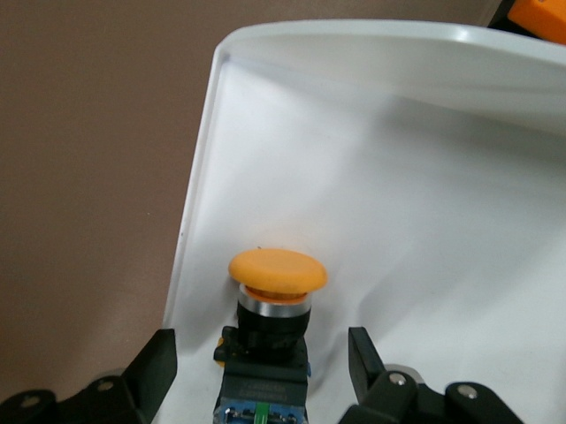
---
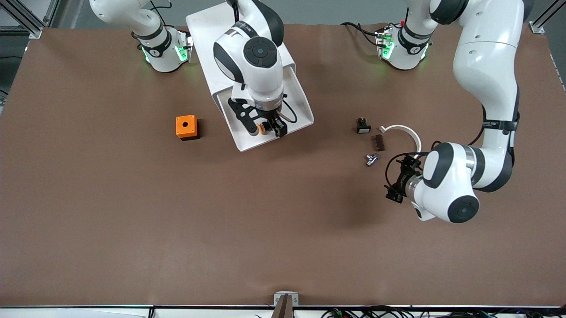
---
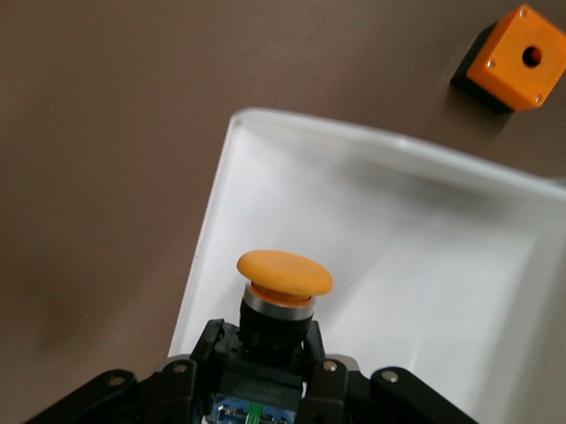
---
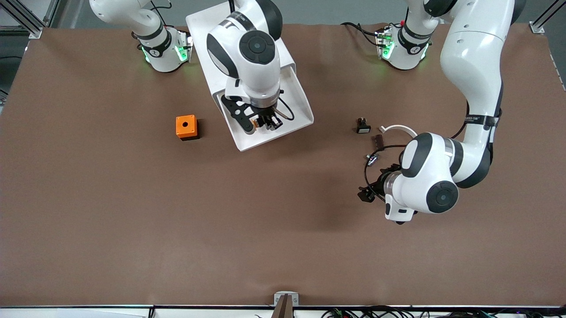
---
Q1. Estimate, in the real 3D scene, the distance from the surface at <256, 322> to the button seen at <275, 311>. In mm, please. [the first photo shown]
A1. About 9 mm.

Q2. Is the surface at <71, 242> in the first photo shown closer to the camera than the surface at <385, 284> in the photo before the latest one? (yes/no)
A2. No.

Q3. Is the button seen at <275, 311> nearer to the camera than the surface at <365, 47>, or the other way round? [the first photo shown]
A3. The surface at <365, 47>.

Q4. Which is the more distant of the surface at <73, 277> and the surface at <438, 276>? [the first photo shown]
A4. The surface at <73, 277>.

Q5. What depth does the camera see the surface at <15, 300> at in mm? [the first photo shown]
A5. About 370 mm.

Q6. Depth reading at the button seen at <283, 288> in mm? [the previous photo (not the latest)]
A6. About 130 mm.

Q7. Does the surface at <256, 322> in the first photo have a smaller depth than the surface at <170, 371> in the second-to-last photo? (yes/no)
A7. No.

